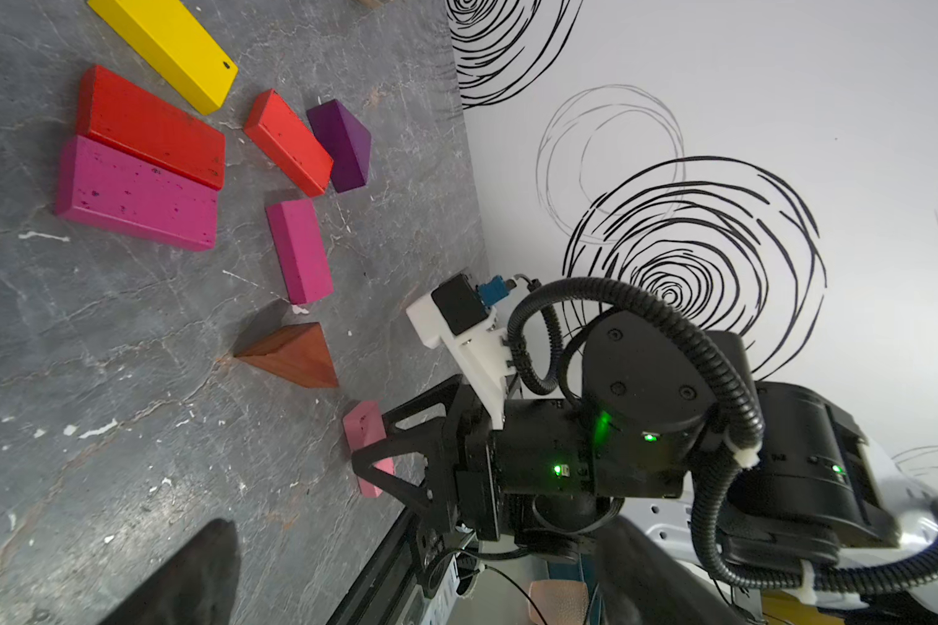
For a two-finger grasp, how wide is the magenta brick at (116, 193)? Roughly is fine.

I'd put it at 3 cm.

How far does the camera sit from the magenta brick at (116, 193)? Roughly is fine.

The camera is 17 cm from the magenta brick at (116, 193).

